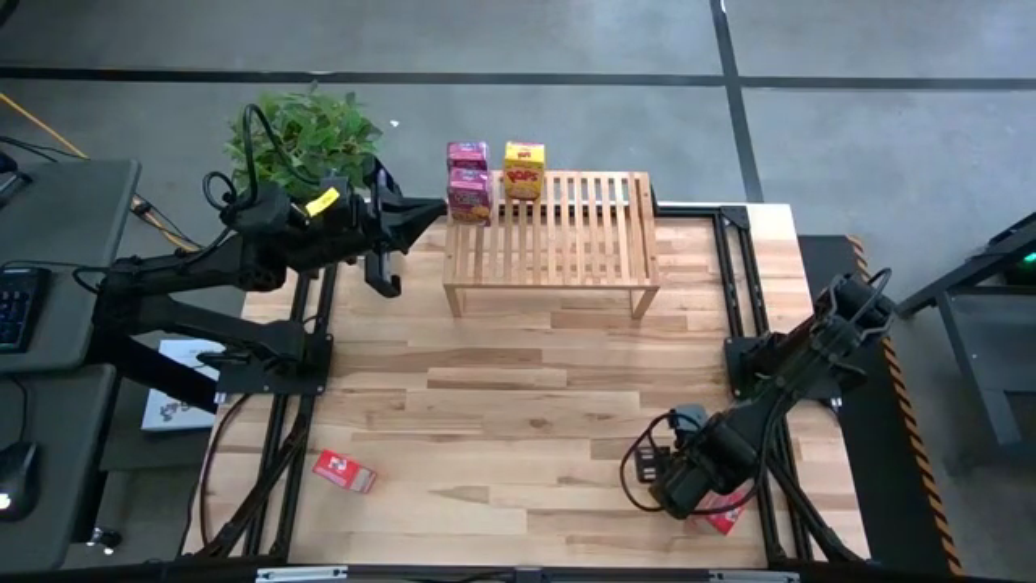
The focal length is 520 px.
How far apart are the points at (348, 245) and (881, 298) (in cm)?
67.1
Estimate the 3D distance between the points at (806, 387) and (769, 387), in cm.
4.1
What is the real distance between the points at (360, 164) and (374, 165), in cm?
2.4
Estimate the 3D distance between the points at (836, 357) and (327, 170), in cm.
63.5
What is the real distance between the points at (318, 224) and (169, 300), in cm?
32.8
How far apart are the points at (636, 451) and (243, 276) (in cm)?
61.0
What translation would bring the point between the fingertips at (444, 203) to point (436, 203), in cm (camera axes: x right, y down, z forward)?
-0.9, 0.1, -0.5
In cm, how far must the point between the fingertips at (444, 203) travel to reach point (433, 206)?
1.5
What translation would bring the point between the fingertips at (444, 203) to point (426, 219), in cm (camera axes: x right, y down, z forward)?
-2.2, 1.9, 0.2
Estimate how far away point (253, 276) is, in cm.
62.0
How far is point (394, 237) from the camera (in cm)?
60.4
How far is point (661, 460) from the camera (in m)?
0.793
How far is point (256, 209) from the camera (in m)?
0.552
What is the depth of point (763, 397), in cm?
63.6
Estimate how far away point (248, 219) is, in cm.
54.9
